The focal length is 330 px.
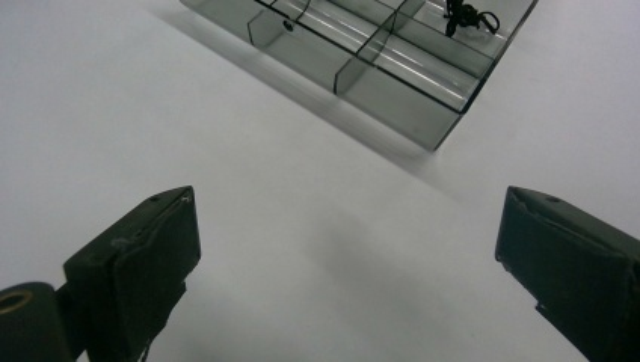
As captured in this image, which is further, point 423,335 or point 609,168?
point 609,168

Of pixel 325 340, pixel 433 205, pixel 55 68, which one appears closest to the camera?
pixel 325 340

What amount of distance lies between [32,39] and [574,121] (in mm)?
328

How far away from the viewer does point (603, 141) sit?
0.601 feet

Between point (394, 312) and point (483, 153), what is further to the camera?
point (483, 153)

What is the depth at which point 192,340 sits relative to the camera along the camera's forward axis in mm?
138

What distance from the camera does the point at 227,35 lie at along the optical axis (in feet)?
0.68

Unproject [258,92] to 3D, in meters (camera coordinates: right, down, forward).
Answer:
(-0.035, -0.051, 0.190)

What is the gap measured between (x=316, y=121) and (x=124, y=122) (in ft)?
0.35

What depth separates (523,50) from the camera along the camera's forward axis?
210mm

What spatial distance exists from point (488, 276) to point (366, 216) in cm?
6.2

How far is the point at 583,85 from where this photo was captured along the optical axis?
200 mm

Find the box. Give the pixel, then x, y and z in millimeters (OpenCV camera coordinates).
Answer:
(363, 52), at (26, -76, 192)

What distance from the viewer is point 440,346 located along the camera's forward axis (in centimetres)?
13.9

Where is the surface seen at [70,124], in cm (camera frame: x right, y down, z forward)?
(-13.6, -3.1, 17.8)

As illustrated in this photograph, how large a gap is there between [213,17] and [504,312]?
235mm

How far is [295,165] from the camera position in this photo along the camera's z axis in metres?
0.17

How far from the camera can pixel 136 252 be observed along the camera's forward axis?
63mm
